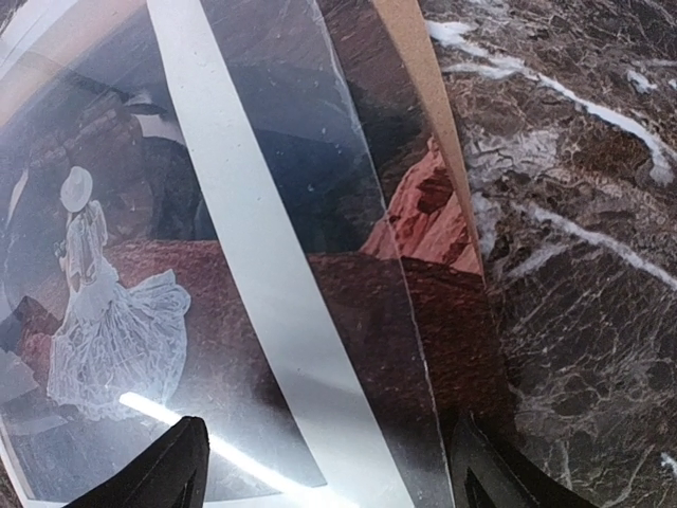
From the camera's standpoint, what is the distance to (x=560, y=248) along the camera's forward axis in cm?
9.3

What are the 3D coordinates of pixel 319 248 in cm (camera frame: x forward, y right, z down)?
(10.9, -0.3, -0.2)

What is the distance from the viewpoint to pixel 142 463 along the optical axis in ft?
0.223

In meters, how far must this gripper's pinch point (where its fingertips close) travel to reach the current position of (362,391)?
0.018

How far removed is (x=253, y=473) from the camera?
0.114 m

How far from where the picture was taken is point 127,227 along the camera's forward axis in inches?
5.06

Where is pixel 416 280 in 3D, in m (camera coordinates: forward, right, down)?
(0.101, 0.025, 0.007)

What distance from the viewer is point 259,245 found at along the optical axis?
114mm

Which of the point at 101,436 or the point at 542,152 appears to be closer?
the point at 542,152

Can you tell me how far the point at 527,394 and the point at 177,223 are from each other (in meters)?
0.130

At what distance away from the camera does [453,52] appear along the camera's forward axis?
10.1 cm

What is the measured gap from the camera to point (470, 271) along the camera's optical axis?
0.315ft

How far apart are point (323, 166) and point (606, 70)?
0.347ft

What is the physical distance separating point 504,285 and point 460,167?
37mm

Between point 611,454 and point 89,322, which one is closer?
point 611,454

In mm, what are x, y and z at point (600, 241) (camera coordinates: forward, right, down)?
(90, 83, -4)

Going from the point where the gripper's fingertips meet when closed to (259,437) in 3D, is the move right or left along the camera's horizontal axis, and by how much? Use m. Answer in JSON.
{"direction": "left", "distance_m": 0.024}

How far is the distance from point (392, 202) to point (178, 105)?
0.294 feet

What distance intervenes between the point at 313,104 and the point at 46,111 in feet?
0.528

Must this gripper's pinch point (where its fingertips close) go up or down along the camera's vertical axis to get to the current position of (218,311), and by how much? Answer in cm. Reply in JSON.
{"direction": "up", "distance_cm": 3.3}

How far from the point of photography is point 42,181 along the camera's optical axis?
147mm

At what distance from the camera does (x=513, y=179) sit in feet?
0.319

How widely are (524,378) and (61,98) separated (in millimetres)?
241

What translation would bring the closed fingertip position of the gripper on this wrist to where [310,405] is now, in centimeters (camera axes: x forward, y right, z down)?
(1.5, -0.6, -0.4)

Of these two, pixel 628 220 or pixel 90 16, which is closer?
pixel 628 220
